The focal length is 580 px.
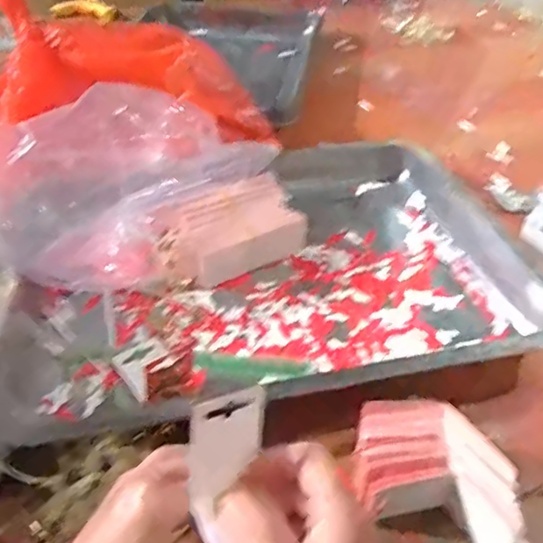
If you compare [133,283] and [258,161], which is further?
[258,161]

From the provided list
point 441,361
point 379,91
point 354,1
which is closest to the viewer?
point 441,361

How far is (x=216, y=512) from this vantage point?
0.321m

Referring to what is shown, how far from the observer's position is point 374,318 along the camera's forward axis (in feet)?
1.842

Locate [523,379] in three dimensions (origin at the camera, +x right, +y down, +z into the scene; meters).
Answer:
(0.218, 0.093, 0.526)

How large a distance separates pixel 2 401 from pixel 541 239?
518mm

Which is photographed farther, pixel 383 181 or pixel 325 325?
pixel 383 181

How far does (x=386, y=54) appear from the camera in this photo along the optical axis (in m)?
1.017

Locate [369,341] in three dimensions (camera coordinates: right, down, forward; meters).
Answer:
(0.089, 0.063, 0.540)

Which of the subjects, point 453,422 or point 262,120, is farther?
point 262,120

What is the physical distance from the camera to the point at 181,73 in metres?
0.681

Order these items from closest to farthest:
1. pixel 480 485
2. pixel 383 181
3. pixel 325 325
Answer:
pixel 480 485 < pixel 325 325 < pixel 383 181

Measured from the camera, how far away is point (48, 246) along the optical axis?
53.3 centimetres

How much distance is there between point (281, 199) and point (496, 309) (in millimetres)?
242

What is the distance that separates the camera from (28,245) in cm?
51.8

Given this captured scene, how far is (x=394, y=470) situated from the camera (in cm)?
41.2

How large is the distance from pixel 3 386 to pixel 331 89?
0.669 meters

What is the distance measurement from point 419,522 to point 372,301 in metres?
0.210

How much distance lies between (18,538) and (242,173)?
40.4 centimetres

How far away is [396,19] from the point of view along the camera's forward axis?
44.72 inches

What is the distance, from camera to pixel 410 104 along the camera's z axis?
900 millimetres

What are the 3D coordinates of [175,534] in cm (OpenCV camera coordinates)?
(-5.1, 13.7, 31.1)

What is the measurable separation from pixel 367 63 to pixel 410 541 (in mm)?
791
